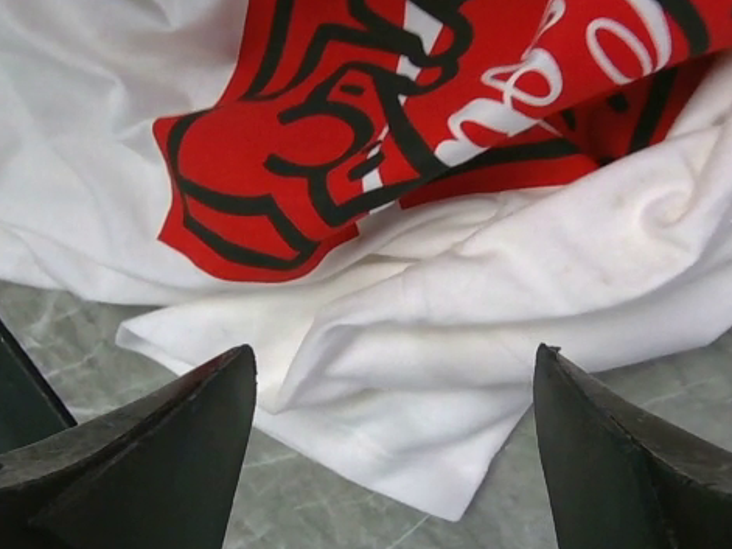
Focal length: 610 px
Question: Give me the range from the camera to the cloth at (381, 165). Give it in inches. Digits only.
Answer: 7.6

Question: Please report the left/right offset of the cloth from the gripper. Give it in inches.
Answer: left 0.2

